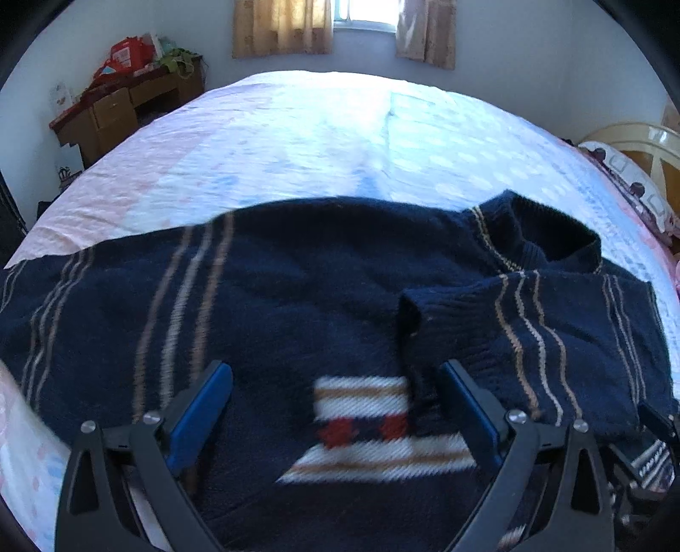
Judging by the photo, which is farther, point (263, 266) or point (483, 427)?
point (263, 266)

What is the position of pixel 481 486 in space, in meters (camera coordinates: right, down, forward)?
(0.067, 0.088, 0.076)

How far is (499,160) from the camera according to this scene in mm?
294

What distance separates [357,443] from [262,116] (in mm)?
442

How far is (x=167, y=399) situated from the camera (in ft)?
0.324

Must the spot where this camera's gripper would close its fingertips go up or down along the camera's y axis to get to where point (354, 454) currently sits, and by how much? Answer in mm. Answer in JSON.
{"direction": "down", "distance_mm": 31}

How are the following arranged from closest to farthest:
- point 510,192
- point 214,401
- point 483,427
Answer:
point 483,427, point 214,401, point 510,192

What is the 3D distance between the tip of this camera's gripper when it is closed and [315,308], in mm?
27

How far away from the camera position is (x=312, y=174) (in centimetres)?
22.7

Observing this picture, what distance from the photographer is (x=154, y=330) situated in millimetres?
121

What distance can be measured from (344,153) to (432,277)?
181 millimetres

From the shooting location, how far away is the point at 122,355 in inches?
4.32

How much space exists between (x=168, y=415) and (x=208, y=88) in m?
2.374

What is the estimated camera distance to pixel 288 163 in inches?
9.43

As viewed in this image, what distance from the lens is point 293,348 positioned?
11.7cm

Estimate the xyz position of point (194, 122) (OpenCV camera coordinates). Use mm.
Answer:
(-253, -308, 354)

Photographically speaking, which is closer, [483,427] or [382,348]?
[483,427]

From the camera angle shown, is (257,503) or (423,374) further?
(423,374)

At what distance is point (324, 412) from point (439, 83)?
78.51 inches

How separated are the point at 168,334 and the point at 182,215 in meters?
0.118

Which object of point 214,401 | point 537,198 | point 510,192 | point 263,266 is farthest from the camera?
point 537,198

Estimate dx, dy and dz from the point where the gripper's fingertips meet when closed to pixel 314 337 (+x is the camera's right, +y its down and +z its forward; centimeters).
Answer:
(-0.8, -1.2, -0.9)

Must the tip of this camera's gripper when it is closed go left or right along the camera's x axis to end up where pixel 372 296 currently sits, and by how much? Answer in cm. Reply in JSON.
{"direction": "right", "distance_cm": 2.1}

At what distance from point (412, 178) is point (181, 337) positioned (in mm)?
234

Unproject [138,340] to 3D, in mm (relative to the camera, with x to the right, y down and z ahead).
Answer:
(-110, 29, 116)

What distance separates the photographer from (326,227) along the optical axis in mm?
160

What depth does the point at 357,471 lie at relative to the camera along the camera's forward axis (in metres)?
0.084
